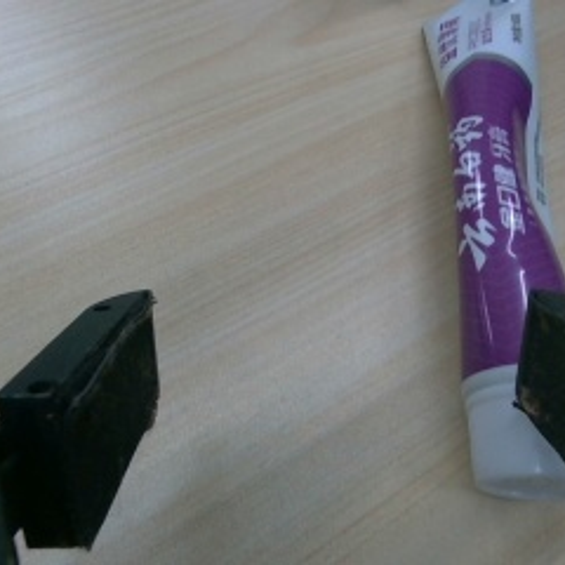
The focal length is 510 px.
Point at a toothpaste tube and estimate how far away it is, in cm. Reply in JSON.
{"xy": [481, 38], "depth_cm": 17.9}
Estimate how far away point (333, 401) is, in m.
0.133
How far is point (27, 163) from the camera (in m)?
0.173
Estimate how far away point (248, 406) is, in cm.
13.1
